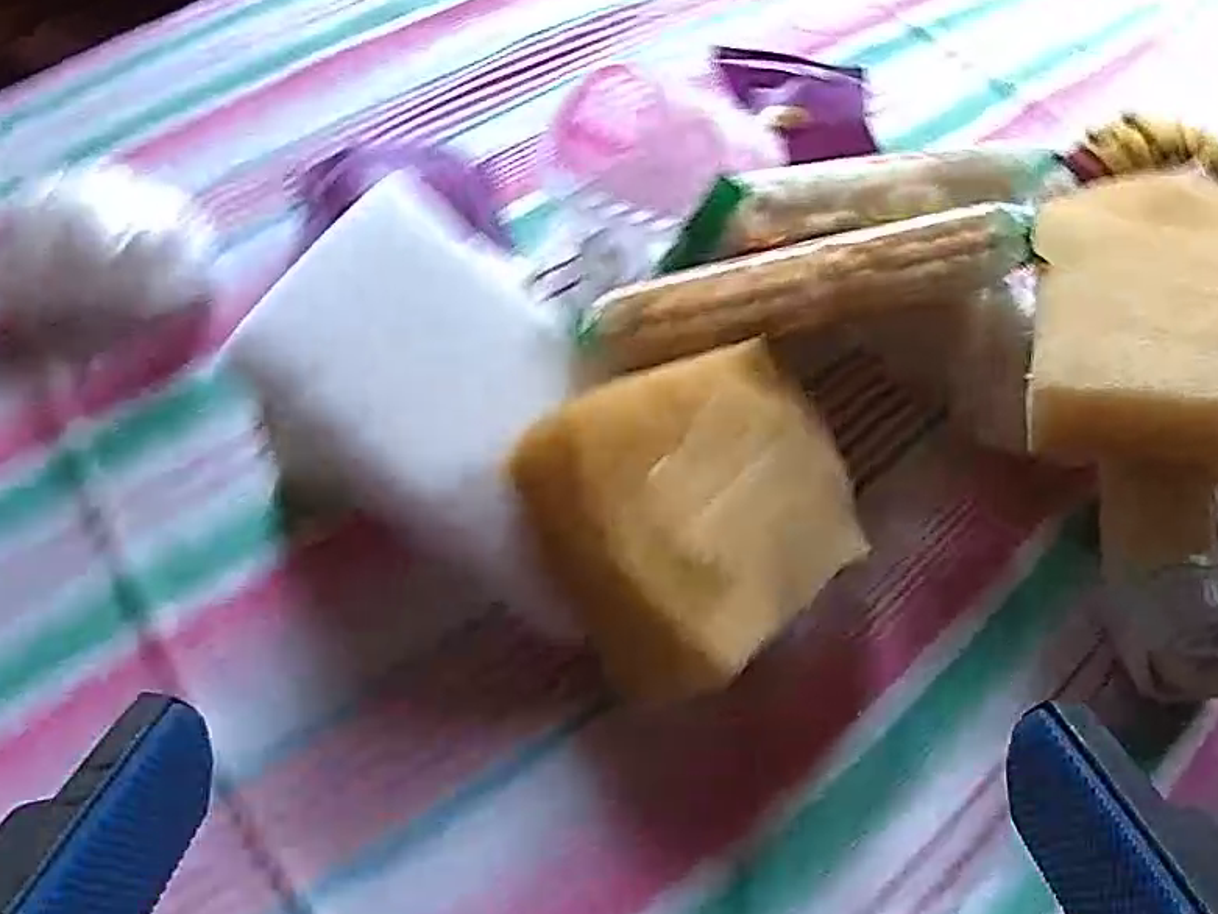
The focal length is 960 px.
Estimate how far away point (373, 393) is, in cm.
17.7
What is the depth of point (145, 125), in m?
0.310
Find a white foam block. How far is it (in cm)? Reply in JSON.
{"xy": [398, 351], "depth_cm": 18.3}
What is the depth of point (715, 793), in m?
0.185
